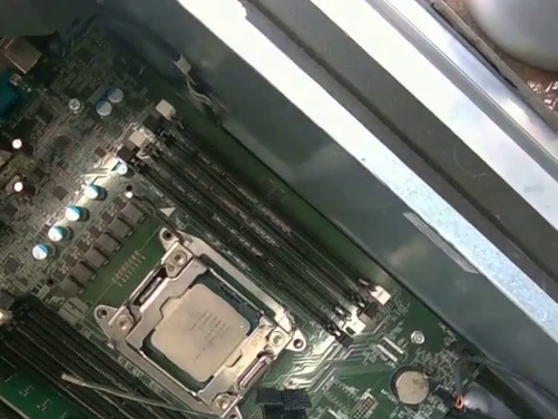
For this image, determine the depth of the spot at column 282, row 83. (in inches) 3.8
Need depth of the spot at column 459, row 118 from the camera. (in inches) 11.2
Tell me how far into the scene the spot at column 170, row 182 sits, measured from the camera. (in inches) 9.4
Estimate depth: the spot at column 27, row 98. (in inches) 9.1
From the camera's point of view, is the spot at column 423, row 340 more than 6.3 in away? Yes or no? yes
Please compute the straight-line distance between the spot at column 423, row 340 and the spot at column 473, row 246. (in inches) 6.8
Check which of the spot at column 419, row 360 and the spot at column 473, row 246 is farther from the camera. spot at column 419, row 360
